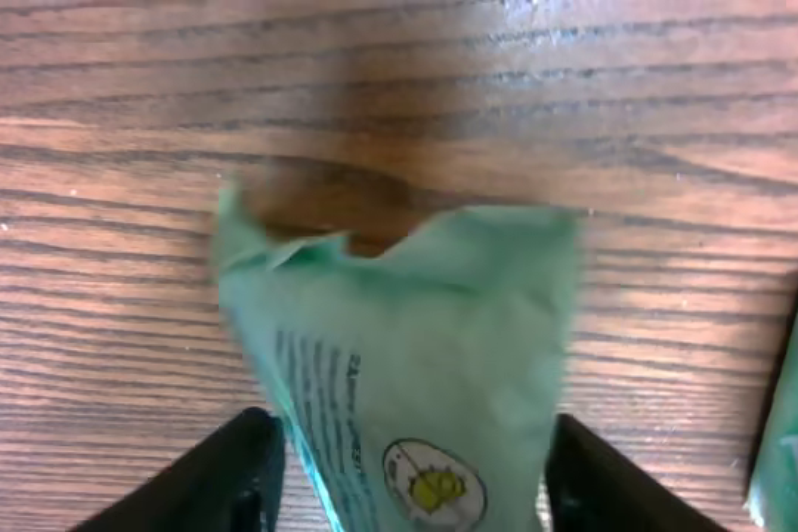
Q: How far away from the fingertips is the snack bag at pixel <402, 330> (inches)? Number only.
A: 0.9
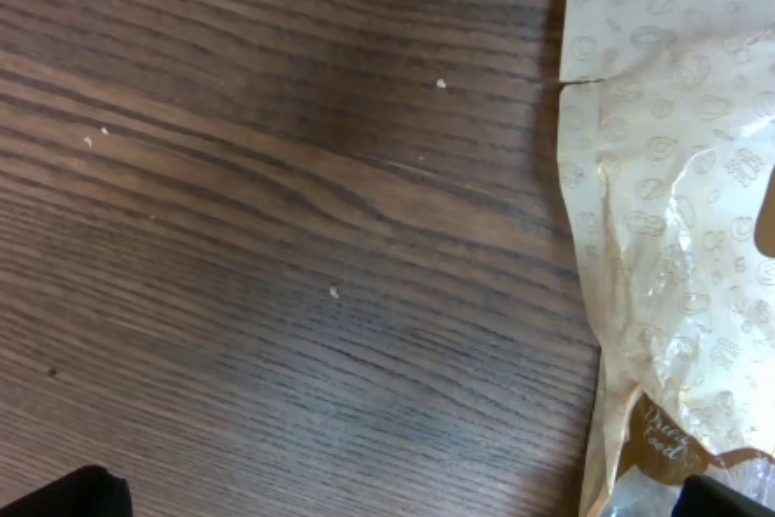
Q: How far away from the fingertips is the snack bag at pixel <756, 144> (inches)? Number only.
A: 3.9
